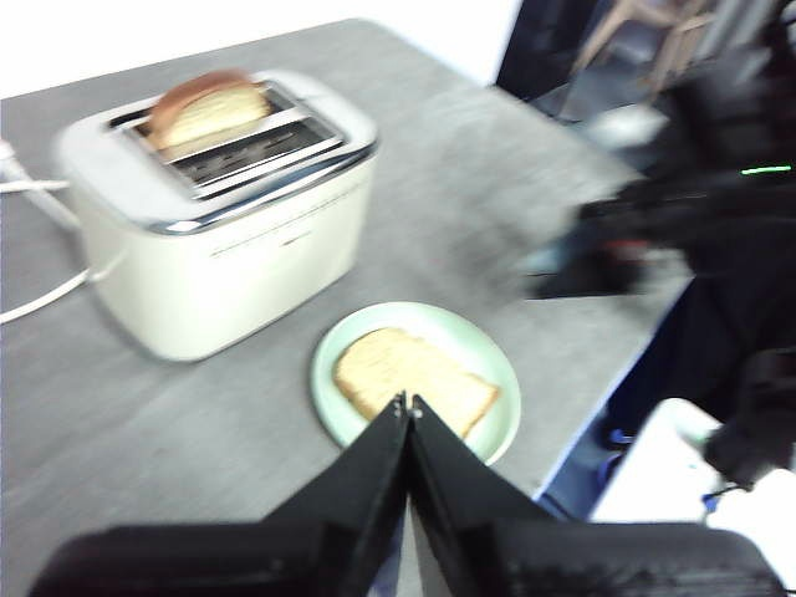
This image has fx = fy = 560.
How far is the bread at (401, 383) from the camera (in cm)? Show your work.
Physical size: about 13.8 cm
Endpoints: (348, 348), (470, 428)
Size in the image = sqrt((470 - 348)^2 + (428 - 348)^2) = 146 px
Distance from the camera = focal length * physical size / size in the image = 560 * 13.8 / 146 = 52.9 cm
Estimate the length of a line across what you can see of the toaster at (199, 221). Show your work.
Physical size: about 25.6 cm
Endpoints: (85, 253), (372, 174)
Size in the image = sqrt((372 - 85)^2 + (253 - 174)^2) = 298 px
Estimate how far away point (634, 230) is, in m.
0.467
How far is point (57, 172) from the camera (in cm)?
65.7
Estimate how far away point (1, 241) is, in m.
0.574
